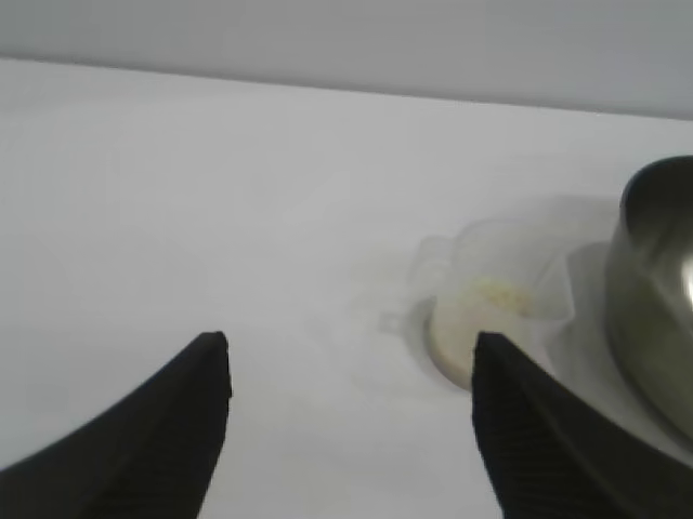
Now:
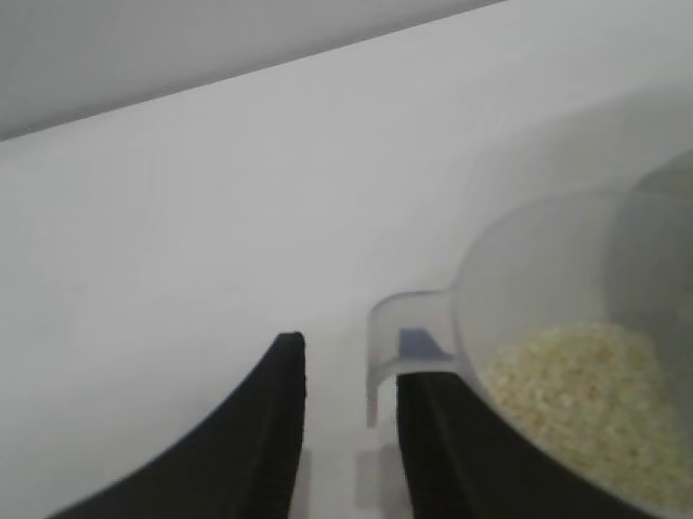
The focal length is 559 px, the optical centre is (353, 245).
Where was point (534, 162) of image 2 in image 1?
[528, 212]
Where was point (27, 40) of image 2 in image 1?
[263, 29]
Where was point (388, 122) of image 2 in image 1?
[454, 158]
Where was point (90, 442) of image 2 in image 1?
[265, 256]
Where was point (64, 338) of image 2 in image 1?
[255, 206]
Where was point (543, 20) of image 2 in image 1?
[575, 129]
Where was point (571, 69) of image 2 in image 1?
[575, 168]
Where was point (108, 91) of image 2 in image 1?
[291, 73]
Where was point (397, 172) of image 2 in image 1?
[450, 189]
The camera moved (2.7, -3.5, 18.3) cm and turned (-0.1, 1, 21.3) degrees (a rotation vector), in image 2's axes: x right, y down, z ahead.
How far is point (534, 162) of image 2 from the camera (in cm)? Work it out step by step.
In image 1: (528, 212)
Lens distortion: small
With the camera's turn undone = (528, 212) rotated by (0.1, -1, -21.3) degrees = (494, 152)
Shift in x = 494 - 534 = -40 px
Pixels from centre = 494 - 353 = 141 px
Depth = (focal length × move right - pixels from centre × move ahead) / shift = (559 × 2.7 - 141 × 18.3) / (-40) = (1509.3 - 2580.3) / (-40) = -1071 / (-40) = 26.8 cm
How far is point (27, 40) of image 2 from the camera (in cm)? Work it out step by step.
In image 1: (263, 29)
Lens distortion: small
With the camera's turn undone = (263, 29) rotated by (0.1, -1, -21.3) degrees = (180, 76)
Shift in x = 180 - 27 = 153 px
Pixels from centre = 180 - 353 = -173 px
Depth = (focal length × move right - pixels from centre × move ahead) / shift = (559 × 2.7 - (-173) × 18.3) / 153 = (1509.3 - (-3165.9)) / 153 = 4675.2 / 153 = 30.6 cm
